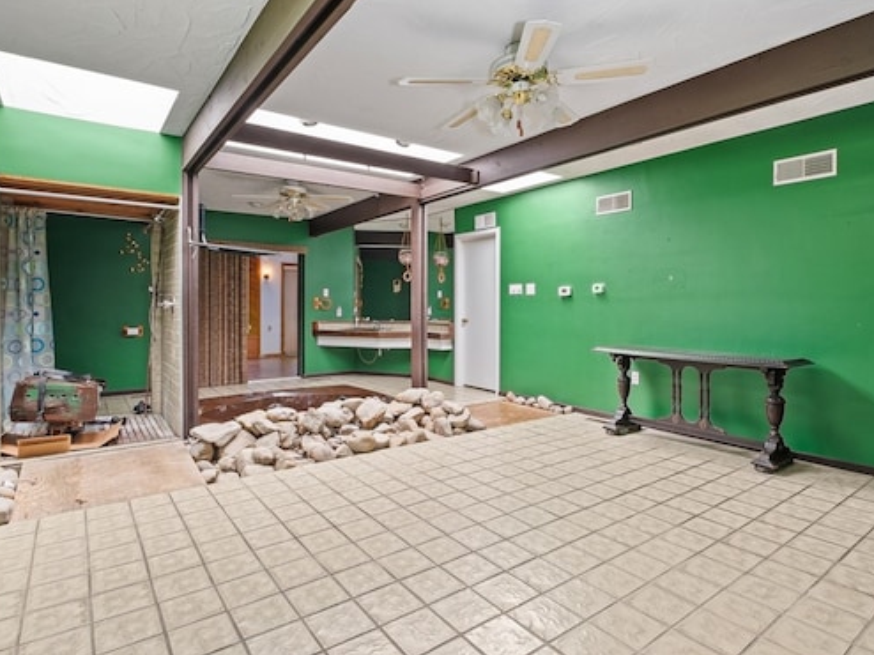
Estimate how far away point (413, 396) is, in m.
5.28
